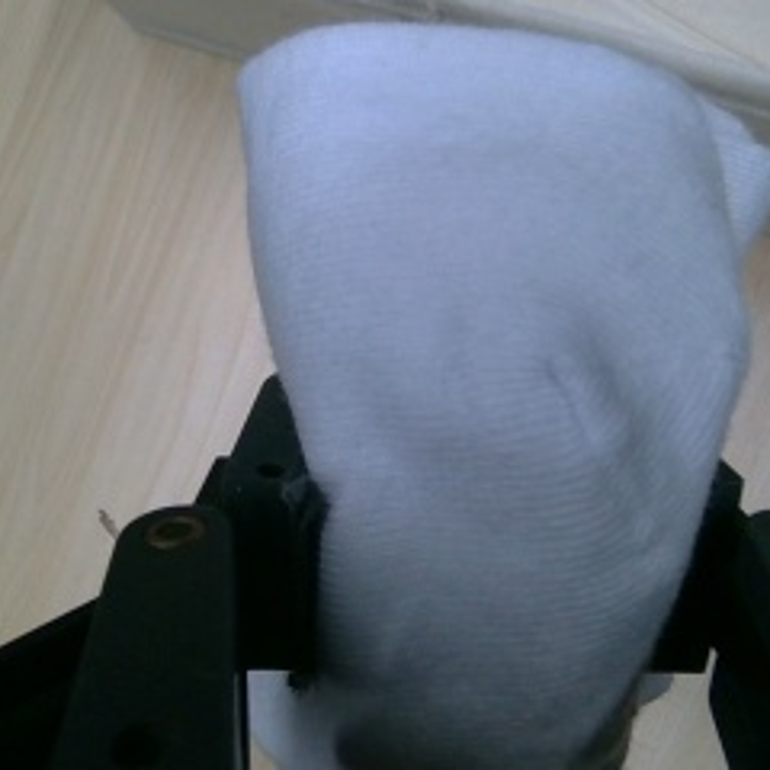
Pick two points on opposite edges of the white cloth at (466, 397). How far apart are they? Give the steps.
Physical size ≈ 4.9 cm
Edges: (293, 397), (733, 397)
Size in pixels = 733 - 293 = 440 px
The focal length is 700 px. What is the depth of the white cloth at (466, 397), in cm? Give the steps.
Distance from the camera = focal length * physical size / size in pixels = 700 * 4.9 / 440 = 7.8 cm
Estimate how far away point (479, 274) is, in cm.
7.5
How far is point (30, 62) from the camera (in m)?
0.330
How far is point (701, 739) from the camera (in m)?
0.242
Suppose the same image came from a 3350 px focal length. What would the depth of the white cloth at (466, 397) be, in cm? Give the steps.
Distance from the camera = focal length * physical size / size in pixels = 3350 * 4.9 / 440 = 37.3 cm
